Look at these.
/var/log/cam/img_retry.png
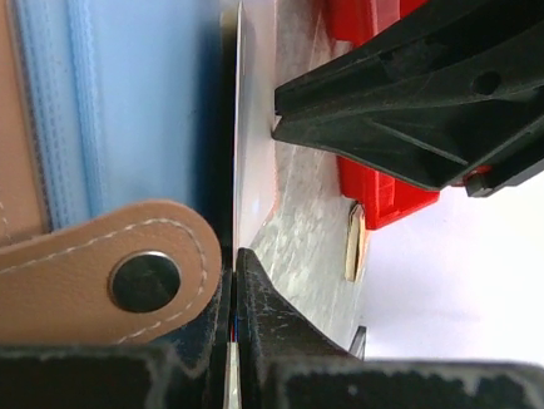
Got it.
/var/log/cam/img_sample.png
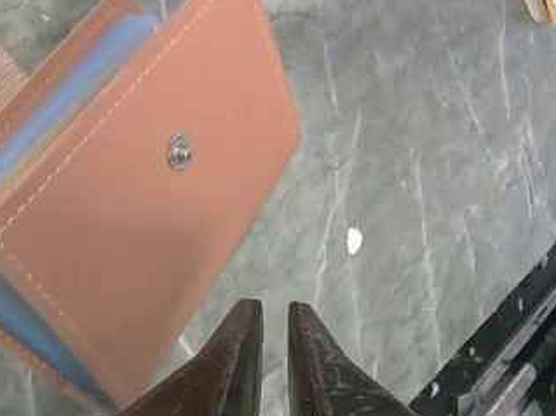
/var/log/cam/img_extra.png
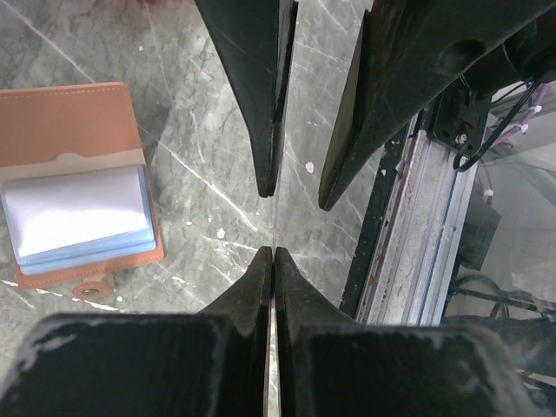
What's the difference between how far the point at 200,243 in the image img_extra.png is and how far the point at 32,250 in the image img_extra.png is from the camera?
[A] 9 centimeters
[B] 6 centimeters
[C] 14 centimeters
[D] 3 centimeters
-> [B]
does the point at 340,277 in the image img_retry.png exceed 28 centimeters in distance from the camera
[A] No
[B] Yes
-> [B]
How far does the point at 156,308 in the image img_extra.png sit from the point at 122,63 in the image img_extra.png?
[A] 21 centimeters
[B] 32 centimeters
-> [A]
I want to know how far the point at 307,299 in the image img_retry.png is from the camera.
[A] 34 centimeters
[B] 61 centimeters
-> [A]
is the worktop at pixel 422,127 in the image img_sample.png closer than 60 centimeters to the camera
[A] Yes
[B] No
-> [A]
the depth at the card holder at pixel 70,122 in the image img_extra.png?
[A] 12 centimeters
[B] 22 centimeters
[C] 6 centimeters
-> [B]
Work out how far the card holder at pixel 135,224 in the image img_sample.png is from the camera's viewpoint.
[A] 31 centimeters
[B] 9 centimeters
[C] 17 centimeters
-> [C]
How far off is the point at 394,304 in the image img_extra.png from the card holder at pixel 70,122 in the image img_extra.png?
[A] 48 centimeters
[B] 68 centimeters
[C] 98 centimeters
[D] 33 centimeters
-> [D]
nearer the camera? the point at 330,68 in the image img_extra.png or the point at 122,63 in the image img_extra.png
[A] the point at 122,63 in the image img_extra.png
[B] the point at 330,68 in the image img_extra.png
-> [A]
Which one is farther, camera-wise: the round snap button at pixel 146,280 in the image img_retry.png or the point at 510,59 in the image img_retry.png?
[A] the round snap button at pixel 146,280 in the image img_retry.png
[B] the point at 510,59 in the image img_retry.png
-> [B]
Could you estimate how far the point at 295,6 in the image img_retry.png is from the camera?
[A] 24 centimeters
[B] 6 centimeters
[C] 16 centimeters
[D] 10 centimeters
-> [A]
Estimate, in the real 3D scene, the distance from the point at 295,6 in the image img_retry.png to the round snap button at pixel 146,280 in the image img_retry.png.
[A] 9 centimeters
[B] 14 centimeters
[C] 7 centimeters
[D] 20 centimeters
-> [D]
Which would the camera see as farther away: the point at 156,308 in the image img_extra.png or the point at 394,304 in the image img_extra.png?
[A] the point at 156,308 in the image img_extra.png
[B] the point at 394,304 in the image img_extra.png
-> [B]
